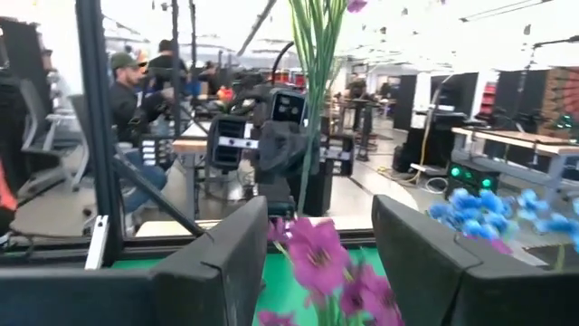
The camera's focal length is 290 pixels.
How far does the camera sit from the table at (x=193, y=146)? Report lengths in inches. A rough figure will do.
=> around 73 in
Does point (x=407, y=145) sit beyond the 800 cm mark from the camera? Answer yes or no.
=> no
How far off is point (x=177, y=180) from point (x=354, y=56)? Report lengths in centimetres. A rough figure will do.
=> around 371 cm
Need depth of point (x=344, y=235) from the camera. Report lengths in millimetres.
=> around 769 mm
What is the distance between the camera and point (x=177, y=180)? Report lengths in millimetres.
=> around 2721 mm
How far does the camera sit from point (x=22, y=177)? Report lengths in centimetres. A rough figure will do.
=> around 293 cm
